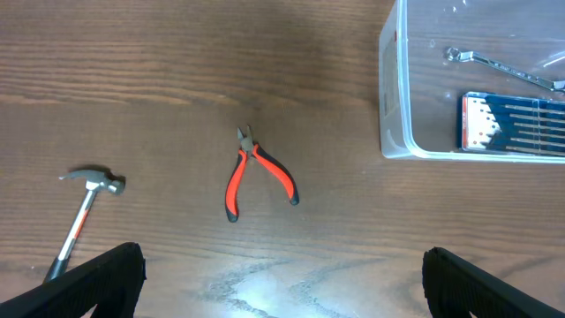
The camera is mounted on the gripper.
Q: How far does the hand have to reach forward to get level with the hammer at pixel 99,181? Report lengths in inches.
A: ~8.0 in
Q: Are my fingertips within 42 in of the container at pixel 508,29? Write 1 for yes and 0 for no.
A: 1
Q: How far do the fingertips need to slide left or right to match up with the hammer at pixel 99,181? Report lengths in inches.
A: 8.2 in to the left
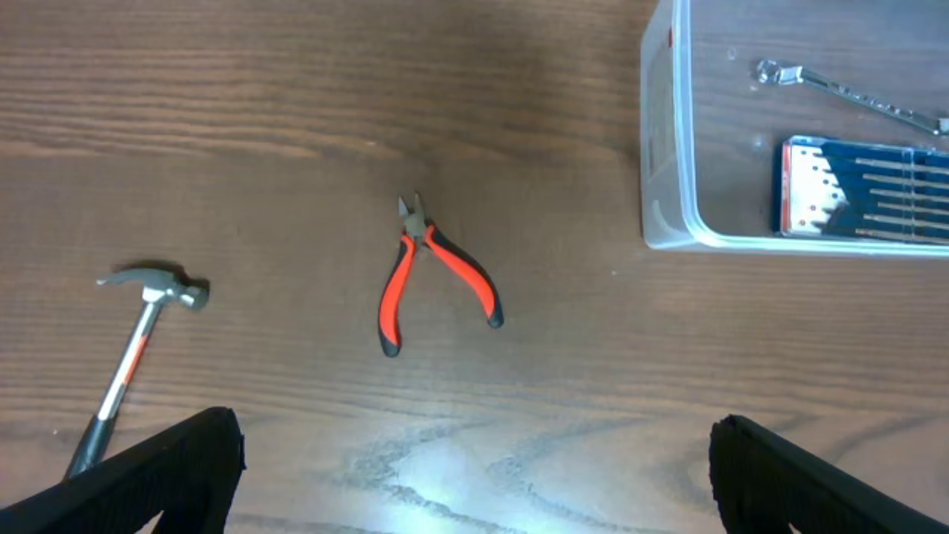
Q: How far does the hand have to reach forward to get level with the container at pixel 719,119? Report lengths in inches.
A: ~11.4 in
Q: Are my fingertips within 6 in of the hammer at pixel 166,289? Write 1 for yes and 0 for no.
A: 0
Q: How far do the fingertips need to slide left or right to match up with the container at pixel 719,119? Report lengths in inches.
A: 7.0 in to the right
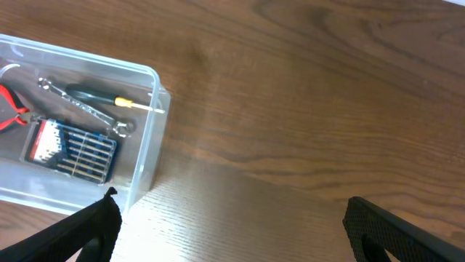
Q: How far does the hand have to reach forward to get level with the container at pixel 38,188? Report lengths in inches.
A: ~8.7 in
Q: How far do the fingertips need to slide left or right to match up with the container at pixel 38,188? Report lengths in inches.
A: 11.9 in to the left
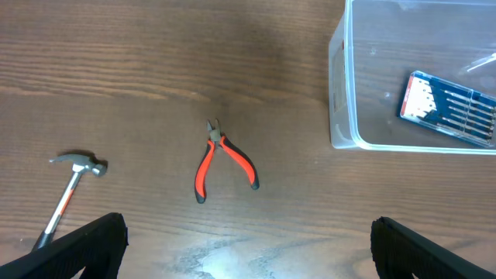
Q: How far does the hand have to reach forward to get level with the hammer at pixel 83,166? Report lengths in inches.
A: ~7.9 in
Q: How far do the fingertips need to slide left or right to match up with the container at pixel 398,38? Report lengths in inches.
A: 8.9 in to the right
